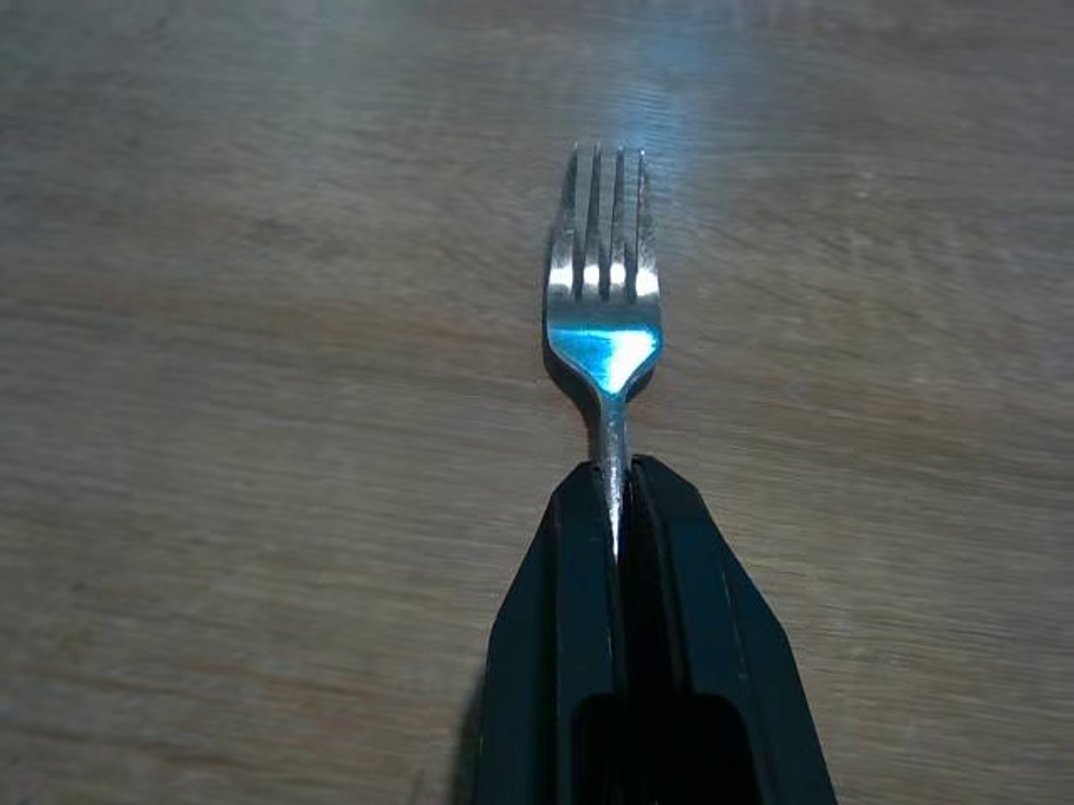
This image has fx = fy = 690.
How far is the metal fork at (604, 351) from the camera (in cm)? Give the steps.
Physical size ≈ 2.1 cm
Endpoints: (555, 355), (660, 347)
Apparent size = √((660 - 555)² + (355 - 347)²) = 105 px
Depth = focal length × physical size / apparent size = 690 × 2.1 / 105 = 13.8 cm
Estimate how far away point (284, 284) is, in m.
0.132
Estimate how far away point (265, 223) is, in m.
0.140
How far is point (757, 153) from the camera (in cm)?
15.5
